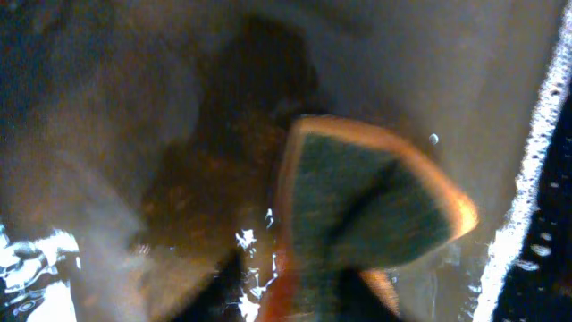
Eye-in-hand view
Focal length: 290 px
### How far must the end effector travel sideways and vertically to aim directly at the sponge at pixel (375,206) (millimeters)? Reply in plain English.
Roughly 27 mm to the right and 22 mm up.

### Tell me the distance between the camera and the sponge at pixel (375,206). In millimeters, please. Reply in plain English.
It's roughly 87 mm from the lens.

